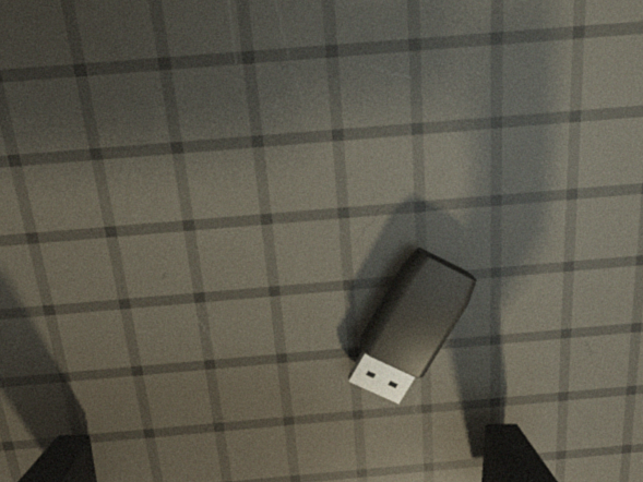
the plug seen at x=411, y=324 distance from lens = 127 millimetres
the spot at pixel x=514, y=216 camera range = 129 millimetres
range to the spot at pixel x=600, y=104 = 122 millimetres
